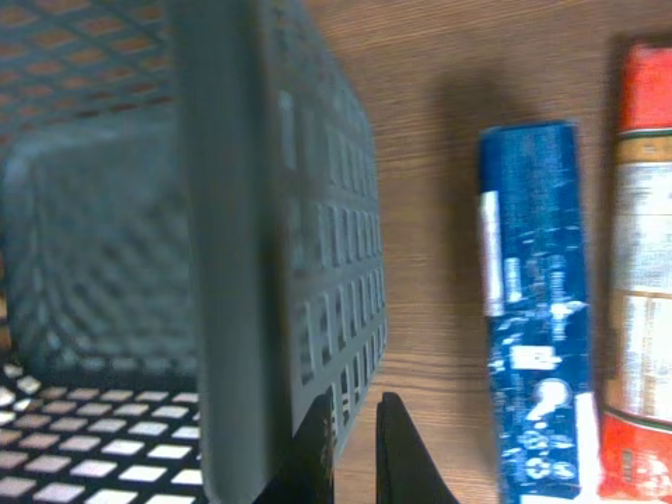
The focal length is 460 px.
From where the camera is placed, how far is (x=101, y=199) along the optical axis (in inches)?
16.35

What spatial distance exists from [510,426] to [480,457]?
9.3cm

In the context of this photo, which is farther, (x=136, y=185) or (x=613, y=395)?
(x=136, y=185)

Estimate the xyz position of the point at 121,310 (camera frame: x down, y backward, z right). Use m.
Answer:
(0.052, -0.417, -0.191)

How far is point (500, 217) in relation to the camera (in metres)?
0.259

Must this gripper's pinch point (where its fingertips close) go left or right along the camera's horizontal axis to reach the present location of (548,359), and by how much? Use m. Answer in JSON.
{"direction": "right", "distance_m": 0.117}

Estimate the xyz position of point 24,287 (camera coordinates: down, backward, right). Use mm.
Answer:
(34, -442, -292)

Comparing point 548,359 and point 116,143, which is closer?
point 548,359

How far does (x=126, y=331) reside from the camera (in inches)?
16.42

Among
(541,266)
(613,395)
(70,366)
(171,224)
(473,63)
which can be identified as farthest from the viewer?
(70,366)

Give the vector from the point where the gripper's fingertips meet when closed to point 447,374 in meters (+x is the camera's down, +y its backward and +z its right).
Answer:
(0.060, -0.252, 0.081)

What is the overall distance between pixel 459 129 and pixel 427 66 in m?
0.055

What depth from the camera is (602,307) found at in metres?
0.306

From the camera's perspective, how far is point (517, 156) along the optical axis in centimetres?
25.3

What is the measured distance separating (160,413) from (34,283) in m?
0.177

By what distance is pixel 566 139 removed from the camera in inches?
9.64

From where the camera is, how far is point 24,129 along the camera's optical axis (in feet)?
1.371

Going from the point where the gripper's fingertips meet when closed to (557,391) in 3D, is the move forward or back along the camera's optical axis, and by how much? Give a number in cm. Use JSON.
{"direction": "forward", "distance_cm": 16.0}

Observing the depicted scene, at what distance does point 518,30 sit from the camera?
12.47 inches

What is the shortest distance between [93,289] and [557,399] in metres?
0.391

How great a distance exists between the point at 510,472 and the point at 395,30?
320mm

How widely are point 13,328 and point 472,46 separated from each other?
476 mm

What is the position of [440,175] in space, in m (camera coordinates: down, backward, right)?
(-0.058, -0.341, 0.080)

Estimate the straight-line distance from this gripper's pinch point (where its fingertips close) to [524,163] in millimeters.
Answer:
206

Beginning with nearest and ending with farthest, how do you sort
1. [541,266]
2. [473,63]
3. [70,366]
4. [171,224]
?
[541,266], [473,63], [171,224], [70,366]

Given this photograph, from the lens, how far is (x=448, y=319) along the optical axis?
34.4cm

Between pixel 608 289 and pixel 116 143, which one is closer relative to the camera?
pixel 608 289
